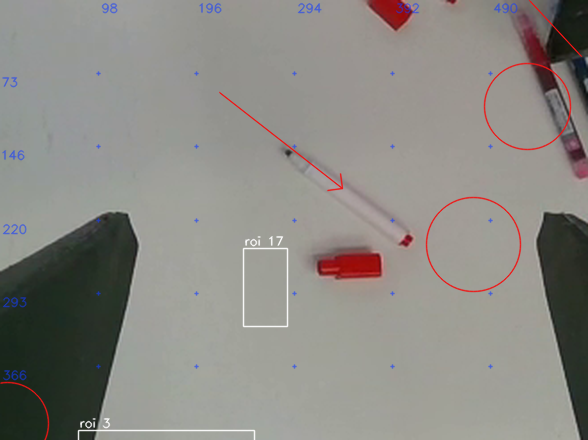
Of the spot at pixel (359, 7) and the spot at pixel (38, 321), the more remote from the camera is the spot at pixel (359, 7).
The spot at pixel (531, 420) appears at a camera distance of 39.1 cm.
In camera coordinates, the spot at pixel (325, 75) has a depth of 40.5 cm.
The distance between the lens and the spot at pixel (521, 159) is 41.7 cm.
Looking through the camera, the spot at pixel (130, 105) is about 38.4 cm away.
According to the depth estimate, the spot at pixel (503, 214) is 40.8 cm from the camera.
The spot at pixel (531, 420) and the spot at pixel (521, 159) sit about 15.1 cm from each other.
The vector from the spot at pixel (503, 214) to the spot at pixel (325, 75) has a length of 13.5 cm.
